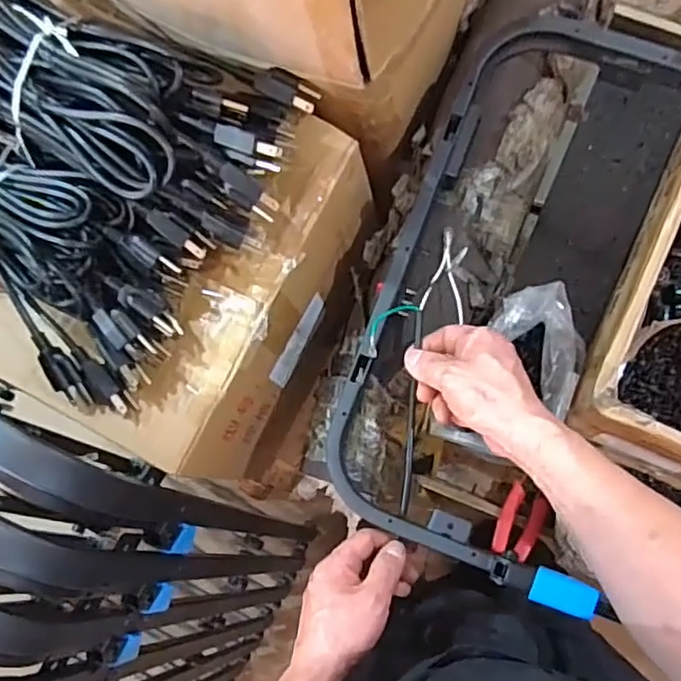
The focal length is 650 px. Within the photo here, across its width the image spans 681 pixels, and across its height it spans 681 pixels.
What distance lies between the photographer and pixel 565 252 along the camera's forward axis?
82.1 centimetres

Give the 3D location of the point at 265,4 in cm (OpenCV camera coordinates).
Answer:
(-5.1, -23.7, 53.2)

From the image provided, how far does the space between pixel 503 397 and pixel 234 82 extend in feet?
1.127

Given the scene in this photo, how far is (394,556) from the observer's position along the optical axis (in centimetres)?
55.3

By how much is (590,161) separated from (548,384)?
0.325m

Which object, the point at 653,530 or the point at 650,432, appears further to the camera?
the point at 650,432

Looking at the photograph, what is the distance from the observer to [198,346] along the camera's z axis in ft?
1.947

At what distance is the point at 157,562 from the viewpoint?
2.010 ft

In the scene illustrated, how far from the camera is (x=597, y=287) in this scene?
2.620 ft

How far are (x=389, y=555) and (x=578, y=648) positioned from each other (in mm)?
191

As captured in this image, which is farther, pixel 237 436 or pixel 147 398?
pixel 237 436

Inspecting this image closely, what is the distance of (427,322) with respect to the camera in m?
0.637

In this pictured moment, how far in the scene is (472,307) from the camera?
0.671 m

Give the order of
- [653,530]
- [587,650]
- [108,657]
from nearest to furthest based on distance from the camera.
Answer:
[653,530] < [587,650] < [108,657]

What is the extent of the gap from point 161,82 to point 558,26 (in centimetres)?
35.9

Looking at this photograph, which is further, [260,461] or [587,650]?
[260,461]

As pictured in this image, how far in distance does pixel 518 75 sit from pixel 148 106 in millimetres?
349

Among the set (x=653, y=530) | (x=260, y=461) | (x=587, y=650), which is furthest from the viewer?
(x=260, y=461)

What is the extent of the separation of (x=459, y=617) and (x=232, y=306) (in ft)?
1.247

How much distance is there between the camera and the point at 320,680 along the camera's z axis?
0.478 m

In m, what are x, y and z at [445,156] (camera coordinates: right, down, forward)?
(0.098, -0.161, 0.626)

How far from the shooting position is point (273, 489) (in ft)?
2.765

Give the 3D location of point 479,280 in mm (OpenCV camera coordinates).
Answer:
(140, -54, 657)
